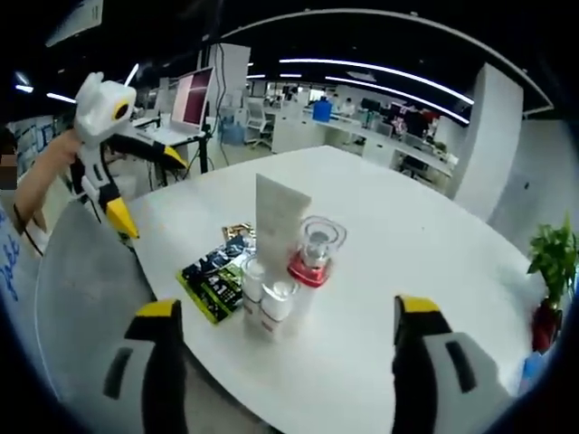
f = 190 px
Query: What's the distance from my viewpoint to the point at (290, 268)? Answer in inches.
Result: 6.5in.
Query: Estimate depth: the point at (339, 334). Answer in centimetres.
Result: 22.3cm.
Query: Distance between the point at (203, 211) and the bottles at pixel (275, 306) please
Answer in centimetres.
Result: 34.4cm.
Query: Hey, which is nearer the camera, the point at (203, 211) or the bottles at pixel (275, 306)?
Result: The bottles at pixel (275, 306).
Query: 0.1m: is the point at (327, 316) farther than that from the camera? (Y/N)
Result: Y.
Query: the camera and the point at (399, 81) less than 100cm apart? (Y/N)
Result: N.
